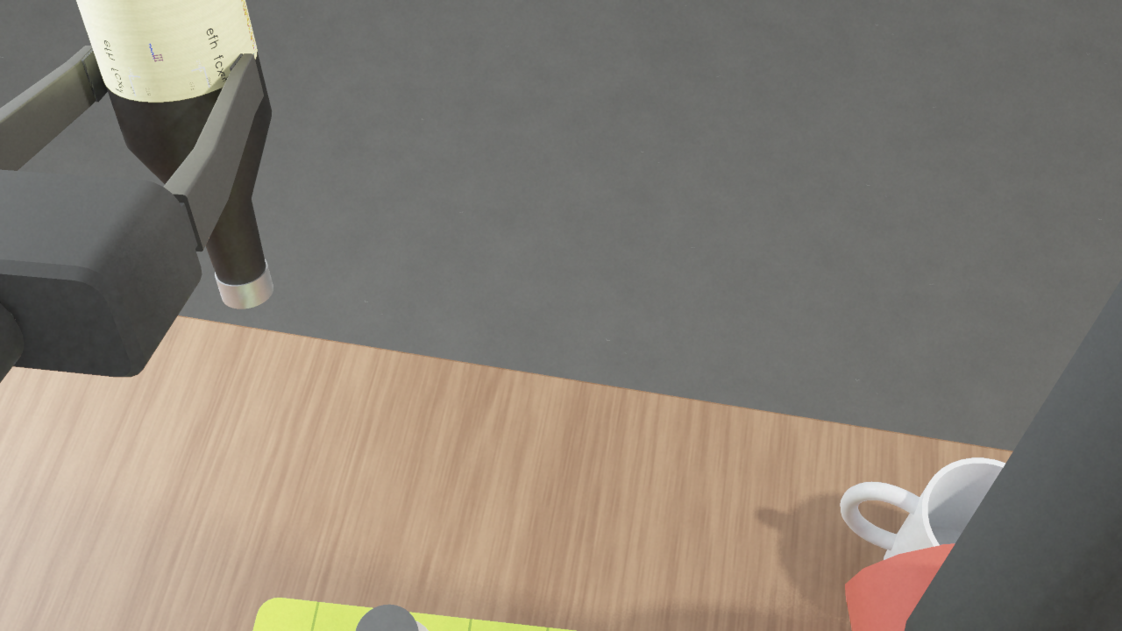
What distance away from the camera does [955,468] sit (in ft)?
2.201

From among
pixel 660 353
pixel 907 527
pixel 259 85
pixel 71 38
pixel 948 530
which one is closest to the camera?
pixel 259 85

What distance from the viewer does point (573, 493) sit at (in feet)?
2.479

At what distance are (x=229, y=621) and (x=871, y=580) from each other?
1.184 feet

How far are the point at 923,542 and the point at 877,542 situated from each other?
64 millimetres

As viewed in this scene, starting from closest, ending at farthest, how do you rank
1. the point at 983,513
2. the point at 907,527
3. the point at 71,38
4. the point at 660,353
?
the point at 983,513
the point at 907,527
the point at 660,353
the point at 71,38

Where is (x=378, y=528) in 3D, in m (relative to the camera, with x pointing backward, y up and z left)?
(-0.741, -0.126, 0.108)

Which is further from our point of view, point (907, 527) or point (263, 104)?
point (907, 527)

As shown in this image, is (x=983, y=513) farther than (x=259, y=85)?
No

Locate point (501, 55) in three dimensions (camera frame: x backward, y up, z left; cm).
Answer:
(-180.5, 37.5, 8.5)

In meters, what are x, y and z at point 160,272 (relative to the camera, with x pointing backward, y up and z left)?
(-0.492, 0.017, 0.157)

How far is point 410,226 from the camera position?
163.6cm

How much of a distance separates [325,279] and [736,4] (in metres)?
0.755

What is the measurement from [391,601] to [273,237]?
3.224 ft

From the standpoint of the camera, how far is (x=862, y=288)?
62.86 inches

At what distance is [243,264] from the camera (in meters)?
0.696

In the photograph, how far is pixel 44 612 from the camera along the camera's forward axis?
27.95 inches

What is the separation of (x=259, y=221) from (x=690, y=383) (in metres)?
0.600

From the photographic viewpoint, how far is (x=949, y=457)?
774 mm

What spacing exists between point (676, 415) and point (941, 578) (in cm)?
31.0

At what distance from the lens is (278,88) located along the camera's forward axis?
1.762m

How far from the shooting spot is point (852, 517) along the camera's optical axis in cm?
70.8
